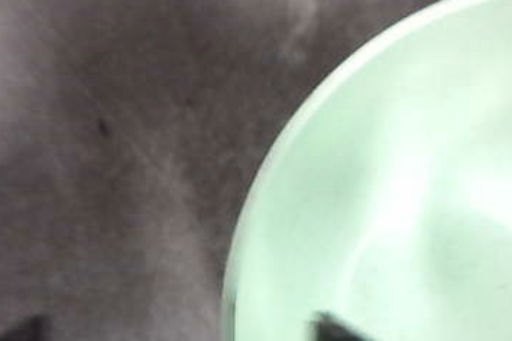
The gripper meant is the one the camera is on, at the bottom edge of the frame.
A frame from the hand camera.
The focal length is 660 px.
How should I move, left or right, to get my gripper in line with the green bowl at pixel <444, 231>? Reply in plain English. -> With the gripper as reference, the green bowl at pixel <444, 231> sits to the right.
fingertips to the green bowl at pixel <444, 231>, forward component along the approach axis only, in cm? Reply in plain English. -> The approach-axis offset between the TCP and the green bowl at pixel <444, 231> is 7.3 centimeters.
